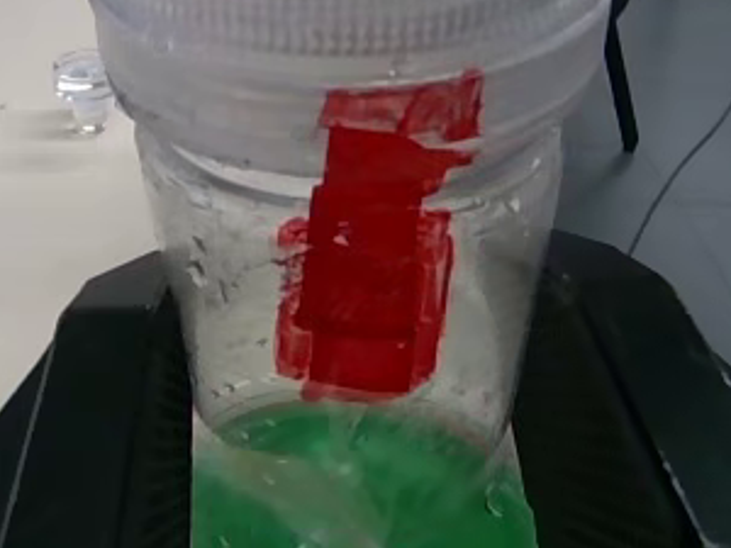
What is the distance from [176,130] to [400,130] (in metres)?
0.015

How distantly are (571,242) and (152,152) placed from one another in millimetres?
37

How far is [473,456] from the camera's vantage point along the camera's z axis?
0.292ft

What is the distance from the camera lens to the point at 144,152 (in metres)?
0.071

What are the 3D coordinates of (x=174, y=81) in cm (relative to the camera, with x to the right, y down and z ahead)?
(-1.2, -1.2, 6.1)

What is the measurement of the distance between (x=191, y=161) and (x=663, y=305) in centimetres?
3.7

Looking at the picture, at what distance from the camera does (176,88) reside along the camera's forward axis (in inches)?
2.42

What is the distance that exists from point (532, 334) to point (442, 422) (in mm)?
11

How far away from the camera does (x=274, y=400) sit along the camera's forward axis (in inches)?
3.22

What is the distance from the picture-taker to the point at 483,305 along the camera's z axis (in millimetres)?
77

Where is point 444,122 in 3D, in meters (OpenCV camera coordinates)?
(0.005, -0.010, 0.062)

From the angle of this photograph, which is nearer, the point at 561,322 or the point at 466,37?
the point at 466,37

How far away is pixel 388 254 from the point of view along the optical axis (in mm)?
68

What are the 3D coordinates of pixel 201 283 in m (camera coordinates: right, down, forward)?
(-0.013, 0.001, 0.075)

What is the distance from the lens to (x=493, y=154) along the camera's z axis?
65 mm

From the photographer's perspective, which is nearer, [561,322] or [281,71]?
[281,71]

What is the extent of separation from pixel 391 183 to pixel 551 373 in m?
0.026

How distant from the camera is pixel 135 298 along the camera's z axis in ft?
0.258

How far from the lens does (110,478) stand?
0.062m

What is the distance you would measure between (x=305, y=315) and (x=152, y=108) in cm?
1.9
